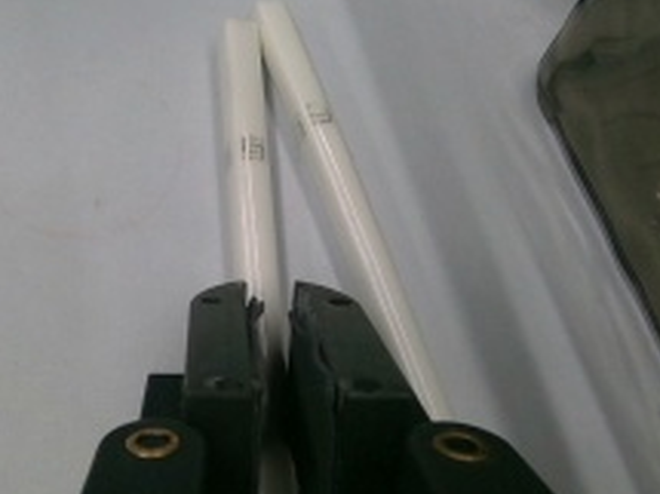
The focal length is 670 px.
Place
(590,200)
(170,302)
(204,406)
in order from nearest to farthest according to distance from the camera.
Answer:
(204,406), (170,302), (590,200)

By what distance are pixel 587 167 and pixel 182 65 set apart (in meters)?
0.080

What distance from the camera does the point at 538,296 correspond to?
0.126 m

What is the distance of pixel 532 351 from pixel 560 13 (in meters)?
0.078

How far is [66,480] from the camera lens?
3.85 inches

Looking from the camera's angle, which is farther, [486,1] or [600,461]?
[486,1]

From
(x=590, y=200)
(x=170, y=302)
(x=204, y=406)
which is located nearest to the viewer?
(x=204, y=406)

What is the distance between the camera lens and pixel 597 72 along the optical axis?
0.130 meters

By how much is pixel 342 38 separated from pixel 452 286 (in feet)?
0.191

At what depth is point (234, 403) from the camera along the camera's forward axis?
0.070m

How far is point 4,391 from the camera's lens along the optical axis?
0.102 m

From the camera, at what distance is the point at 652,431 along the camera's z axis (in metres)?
0.118

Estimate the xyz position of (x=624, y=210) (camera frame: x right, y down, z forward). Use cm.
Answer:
(5.0, -0.6, 12.8)

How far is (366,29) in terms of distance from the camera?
0.484 ft

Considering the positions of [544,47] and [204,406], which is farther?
[544,47]

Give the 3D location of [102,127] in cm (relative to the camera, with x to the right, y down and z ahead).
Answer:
(-4.5, -2.4, 12.7)

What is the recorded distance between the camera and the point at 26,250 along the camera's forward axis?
0.372 ft

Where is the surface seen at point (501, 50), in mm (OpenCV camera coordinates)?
(34, -40, 150)

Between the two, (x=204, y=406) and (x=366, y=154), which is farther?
(x=366, y=154)

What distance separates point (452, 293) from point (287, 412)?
0.045 m

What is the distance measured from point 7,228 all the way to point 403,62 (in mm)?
86

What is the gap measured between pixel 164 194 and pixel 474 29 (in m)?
0.076

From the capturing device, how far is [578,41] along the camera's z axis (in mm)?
133
